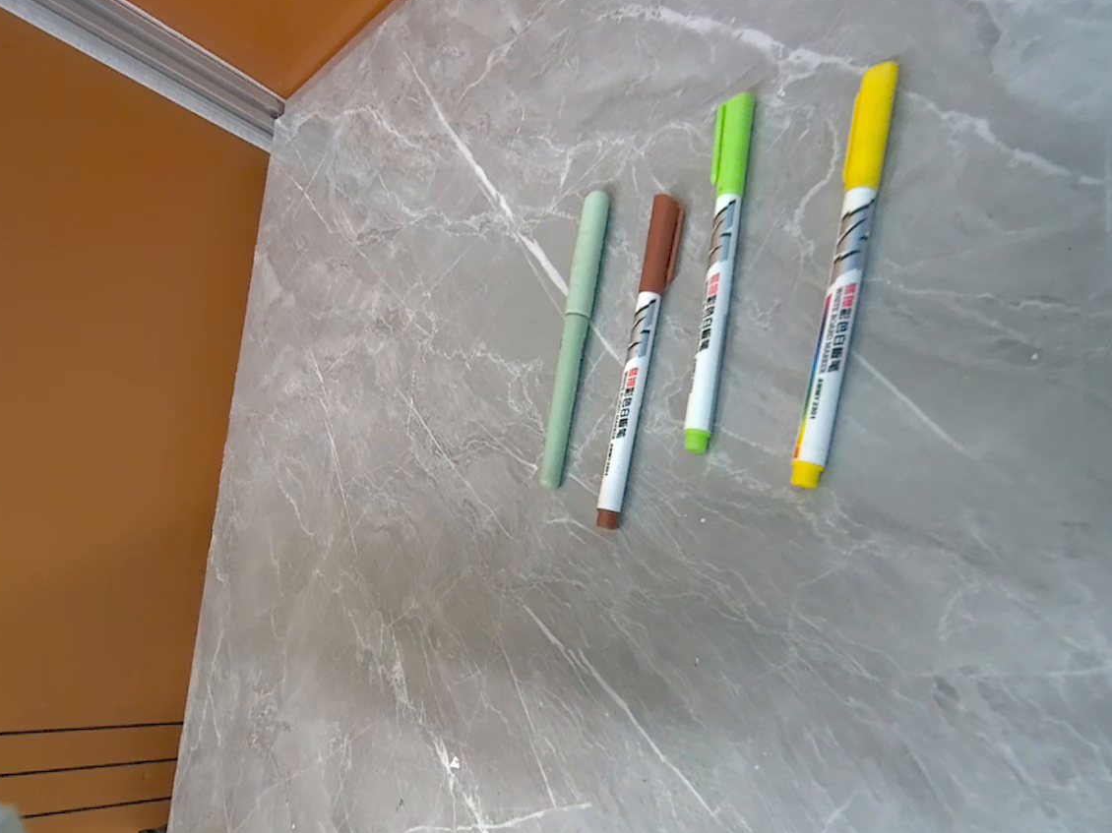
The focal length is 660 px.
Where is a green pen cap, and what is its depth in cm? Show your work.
Position in the image: (734, 116)
Endpoints: (725, 193), (737, 96)
Apparent size = sqrt((737 - 725)^2 + (193 - 96)^2) = 98 px
Physical size: about 3.9 cm
Depth = focal length * physical size / apparent size = 660 * 3.9 / 98 = 26.3 cm
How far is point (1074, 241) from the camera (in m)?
0.196
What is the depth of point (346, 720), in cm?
43.8
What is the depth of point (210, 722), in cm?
59.9
